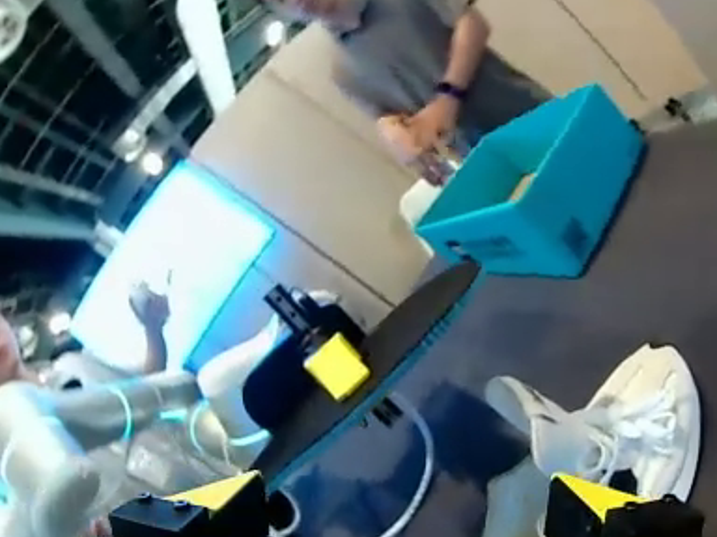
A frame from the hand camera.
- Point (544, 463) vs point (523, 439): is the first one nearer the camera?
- yes
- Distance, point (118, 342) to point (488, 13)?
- 2581 mm
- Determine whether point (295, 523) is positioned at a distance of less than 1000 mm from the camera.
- yes
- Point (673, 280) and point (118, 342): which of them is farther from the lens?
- point (118, 342)
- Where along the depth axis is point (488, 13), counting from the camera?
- 1798 mm
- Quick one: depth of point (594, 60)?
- 1726 mm
